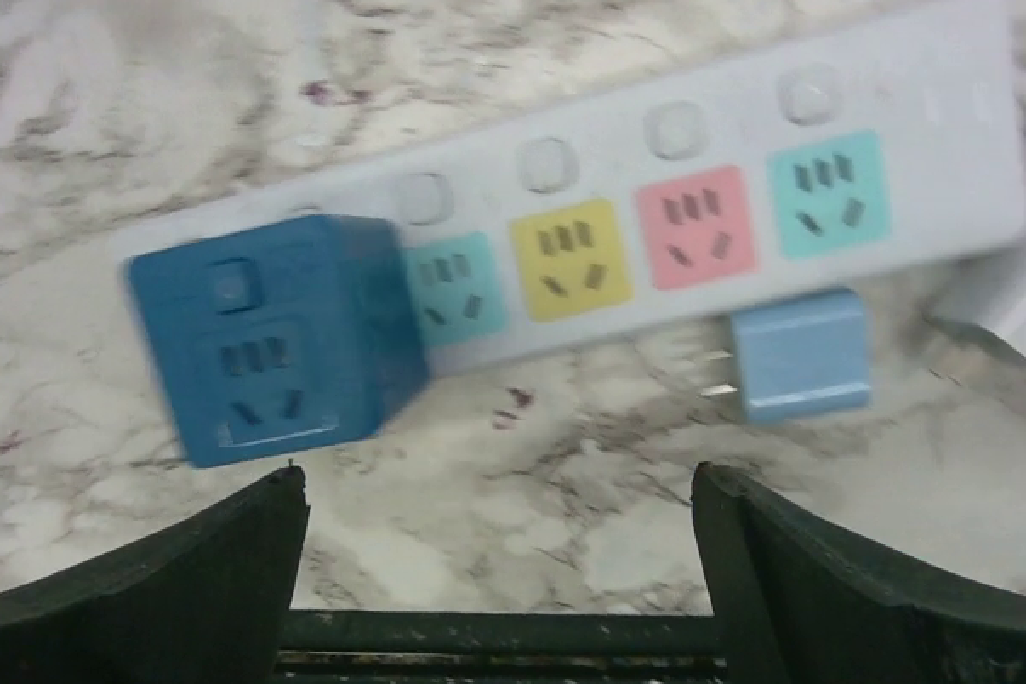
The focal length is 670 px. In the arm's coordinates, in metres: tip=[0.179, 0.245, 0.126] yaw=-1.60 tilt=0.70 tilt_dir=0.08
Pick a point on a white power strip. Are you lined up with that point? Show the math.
White power strip: pixel (807, 164)
Where the gripper would land if lowered straight down: (545, 398)
Offset right in the image ≈ 0.087 m
Offset up in the image ≈ 0.080 m
Image right, in the arm's axes = (cos(yaw), sin(yaw)) = (cos(-1.60), sin(-1.60)) = (-0.029, -1.000)
Image up, in the arm's axes = (-sin(yaw), cos(yaw)) = (1.000, -0.029)
Move = offset right × image right + offset up × image up = 0.087 × (-0.029, -1.000) + 0.080 × (1.000, -0.029) = (0.077, -0.089) m
Goal = tip + move = (0.179, 0.245) + (0.077, -0.089) = (0.256, 0.156) m
Length of the move = √(0.077² + (-0.089)²) = 0.118 m
Lined up (within 0.02 m)? 0.118 ≥ 0.02, so no
